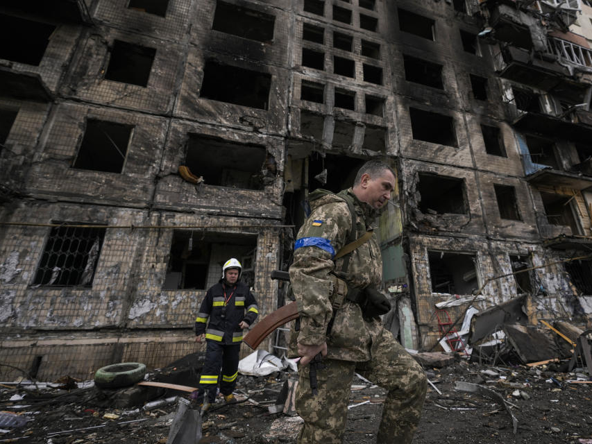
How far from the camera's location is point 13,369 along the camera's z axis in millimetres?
5698

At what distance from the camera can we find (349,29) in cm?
1208

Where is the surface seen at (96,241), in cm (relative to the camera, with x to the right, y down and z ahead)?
(-492, 49, 712)

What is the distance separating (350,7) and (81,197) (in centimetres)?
1324

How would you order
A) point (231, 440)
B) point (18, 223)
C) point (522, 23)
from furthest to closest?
point (522, 23) → point (18, 223) → point (231, 440)

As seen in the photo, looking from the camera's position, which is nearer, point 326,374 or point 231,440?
point 326,374

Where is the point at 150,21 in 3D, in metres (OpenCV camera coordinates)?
(-4.84, -6.73, 9.55)

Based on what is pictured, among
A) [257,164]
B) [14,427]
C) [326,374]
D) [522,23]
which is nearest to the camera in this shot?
[326,374]

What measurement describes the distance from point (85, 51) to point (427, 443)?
39.4 feet

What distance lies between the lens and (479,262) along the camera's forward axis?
9.40m

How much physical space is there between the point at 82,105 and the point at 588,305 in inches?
706

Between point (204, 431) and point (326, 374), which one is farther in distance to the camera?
point (204, 431)

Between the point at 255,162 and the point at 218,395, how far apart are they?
307 inches

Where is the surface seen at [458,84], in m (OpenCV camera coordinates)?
(7.56, -6.36, 12.43)

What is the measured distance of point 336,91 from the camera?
36.7 ft

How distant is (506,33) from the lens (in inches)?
542

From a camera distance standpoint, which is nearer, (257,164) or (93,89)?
(93,89)

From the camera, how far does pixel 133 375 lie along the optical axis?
13.6 feet

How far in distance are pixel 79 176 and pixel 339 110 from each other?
8.40 meters

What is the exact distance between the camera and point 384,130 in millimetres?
10837

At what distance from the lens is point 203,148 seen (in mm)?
9567

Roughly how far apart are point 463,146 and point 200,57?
417 inches

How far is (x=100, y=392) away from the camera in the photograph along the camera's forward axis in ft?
13.3
